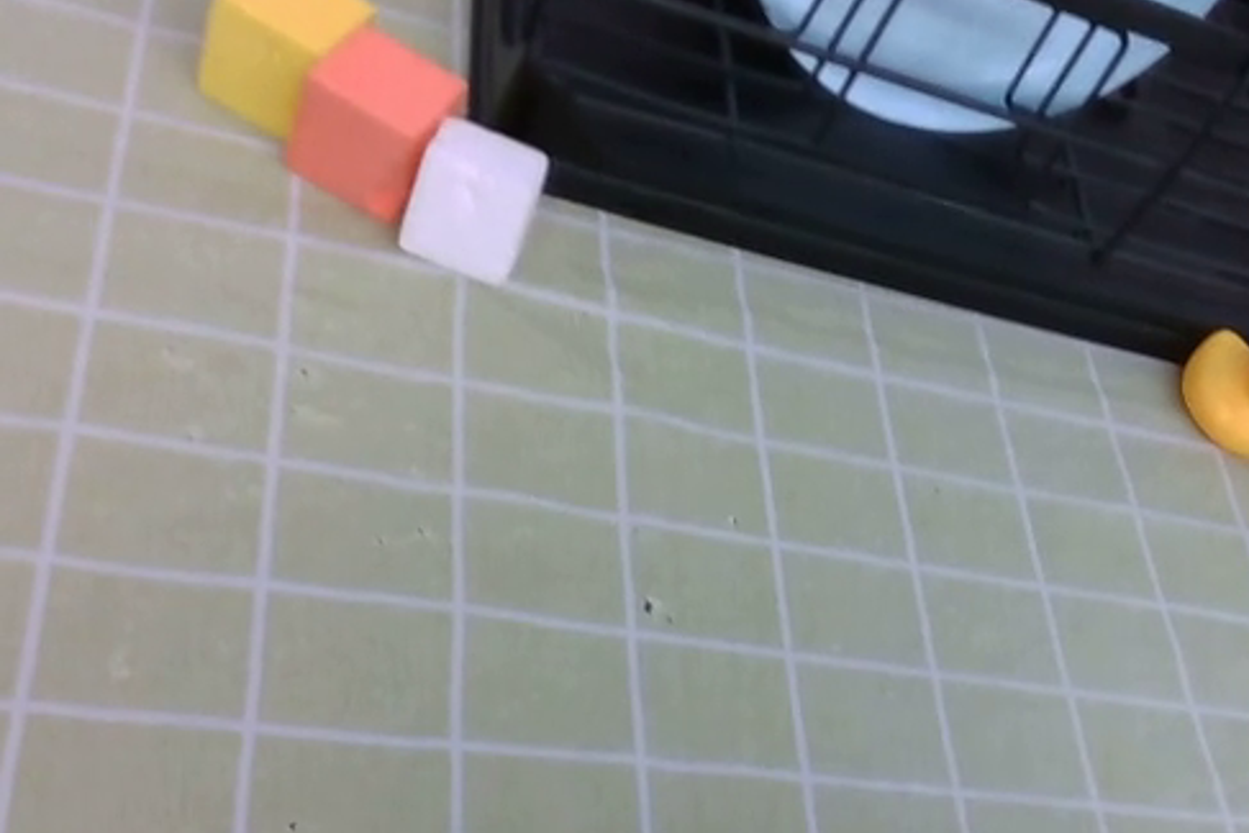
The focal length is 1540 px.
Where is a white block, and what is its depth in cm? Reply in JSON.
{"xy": [475, 190], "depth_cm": 46.2}
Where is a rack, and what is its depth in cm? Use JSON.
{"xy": [1211, 196], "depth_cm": 68.3}
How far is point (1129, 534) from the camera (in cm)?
53.8
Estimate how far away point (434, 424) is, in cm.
44.1
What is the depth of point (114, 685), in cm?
35.7
